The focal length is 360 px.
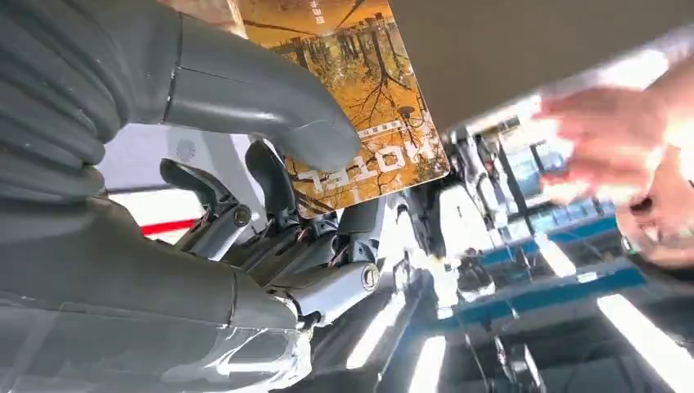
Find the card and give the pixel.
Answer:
[359, 98]

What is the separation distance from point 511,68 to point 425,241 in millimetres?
1906

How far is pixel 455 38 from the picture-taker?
0.23m

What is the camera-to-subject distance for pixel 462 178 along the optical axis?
2136mm

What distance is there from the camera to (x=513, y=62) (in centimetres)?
21.1

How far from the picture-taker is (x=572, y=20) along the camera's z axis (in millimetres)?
198

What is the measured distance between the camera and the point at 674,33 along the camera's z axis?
0.17 metres

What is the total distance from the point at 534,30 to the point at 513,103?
4.7 cm

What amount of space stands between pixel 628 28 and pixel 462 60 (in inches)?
3.35

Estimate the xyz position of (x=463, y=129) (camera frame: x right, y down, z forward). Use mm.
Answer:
(73, -43, 221)

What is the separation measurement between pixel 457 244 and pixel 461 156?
54.6cm

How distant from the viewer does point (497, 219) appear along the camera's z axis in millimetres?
2126

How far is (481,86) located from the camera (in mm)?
218

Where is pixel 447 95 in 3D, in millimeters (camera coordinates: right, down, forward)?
(65, -67, 228)

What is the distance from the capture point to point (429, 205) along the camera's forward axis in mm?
2063

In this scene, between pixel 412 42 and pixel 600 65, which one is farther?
pixel 412 42
